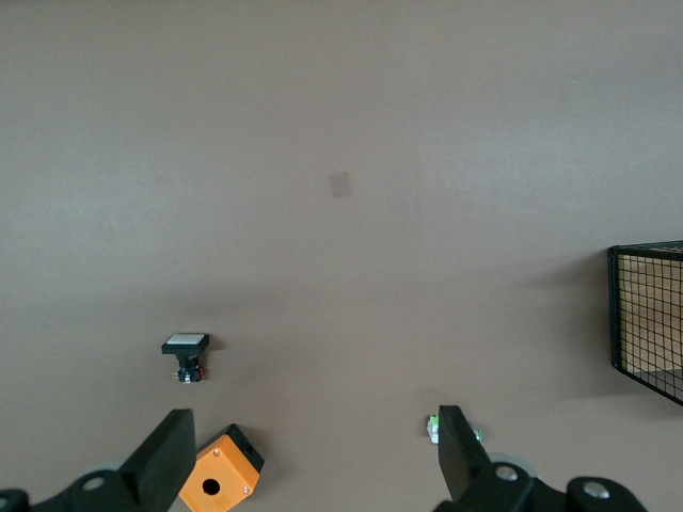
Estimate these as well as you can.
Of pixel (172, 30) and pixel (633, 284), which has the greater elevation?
Pixel (633, 284)
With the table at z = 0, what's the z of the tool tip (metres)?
0.37m
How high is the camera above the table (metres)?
0.52m
